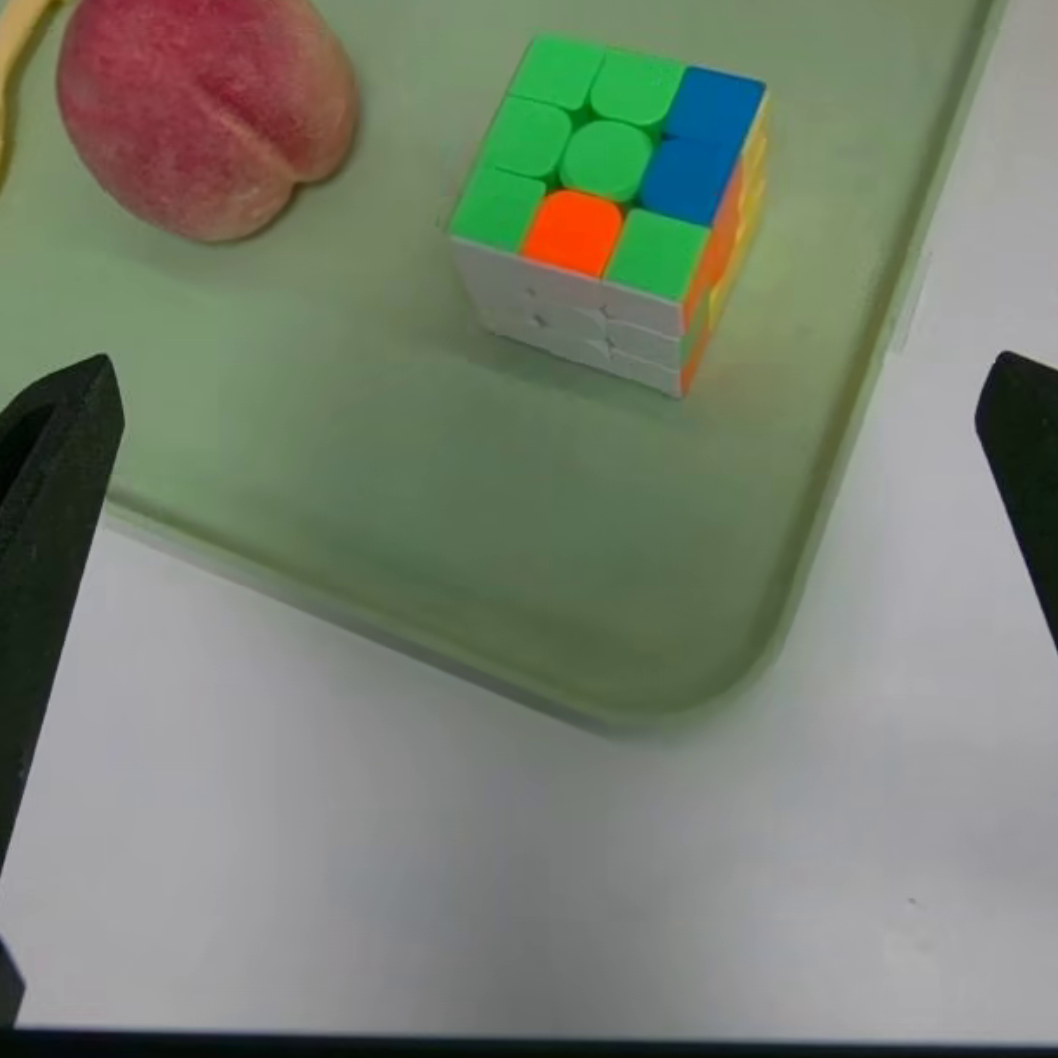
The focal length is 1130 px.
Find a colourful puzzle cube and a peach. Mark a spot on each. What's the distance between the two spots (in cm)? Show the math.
Colourful puzzle cube: pixel (614, 195), depth ~ 24.1 cm
Peach: pixel (204, 82), depth ~ 26.1 cm
Offset in the image plane ~ 9.7 cm
Depth offset = 26.1 - 24.1 = 2.0 cm
Total distance = sqrt(offset in the image plane**2 + depth offset**2) = sqrt(9.7**2 + 2.0**2) = 9.9 cm
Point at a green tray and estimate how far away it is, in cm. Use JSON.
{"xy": [551, 522], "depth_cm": 27.9}
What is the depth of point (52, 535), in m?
0.10
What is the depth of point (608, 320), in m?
0.26
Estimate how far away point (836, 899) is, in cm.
24.2
